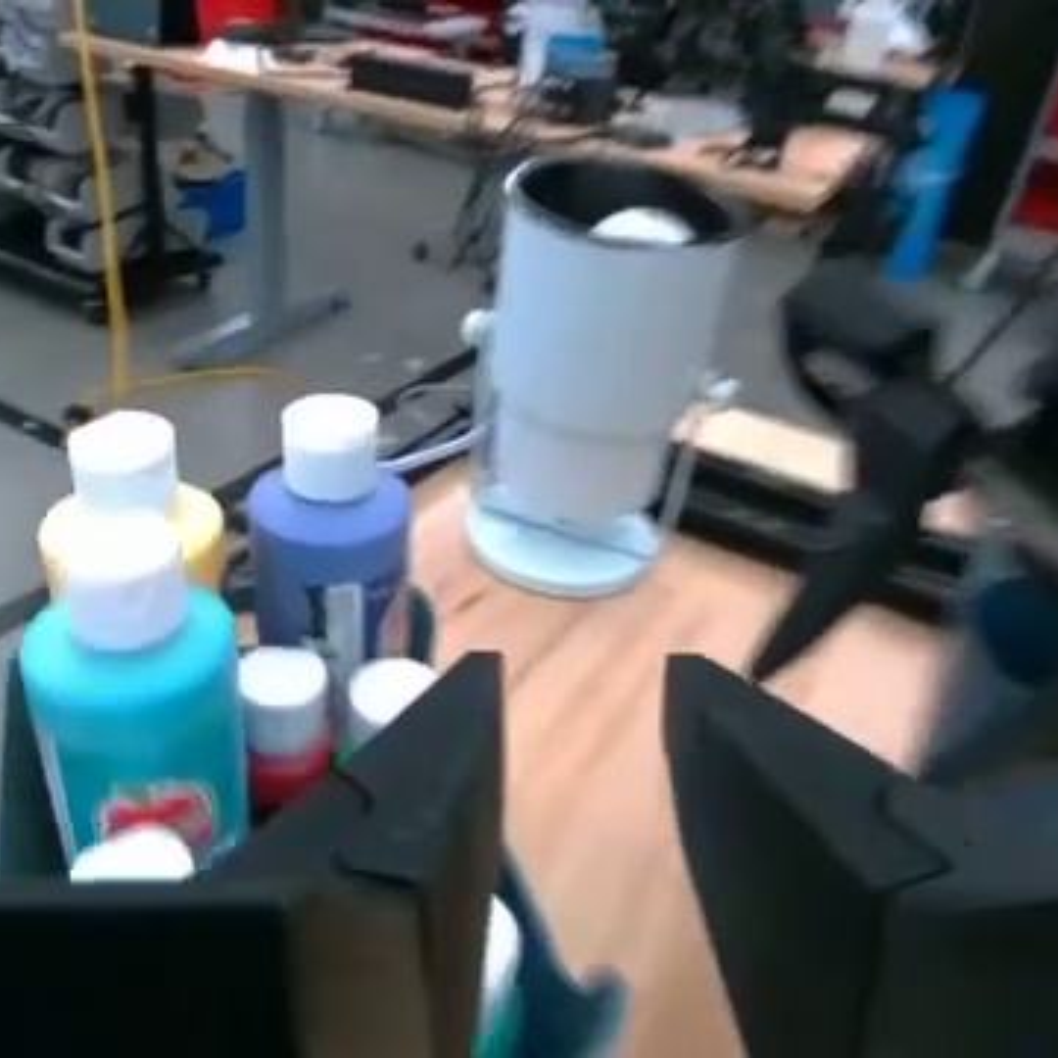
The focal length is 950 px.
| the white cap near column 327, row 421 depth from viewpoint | 27.7 cm |
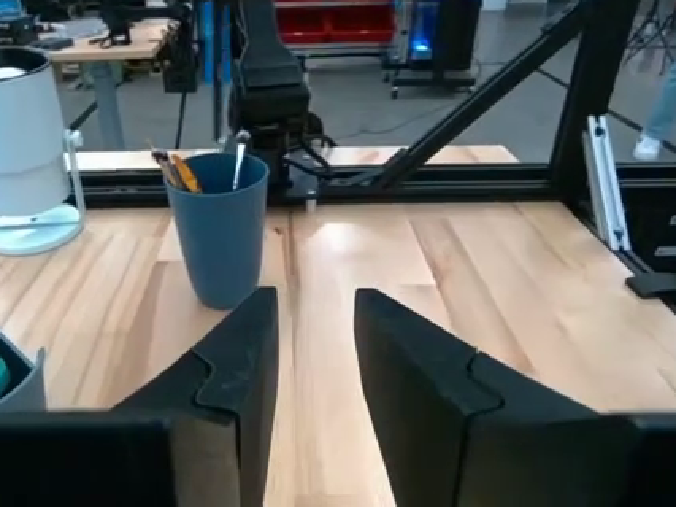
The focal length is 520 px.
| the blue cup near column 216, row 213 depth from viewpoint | 39.6 cm |
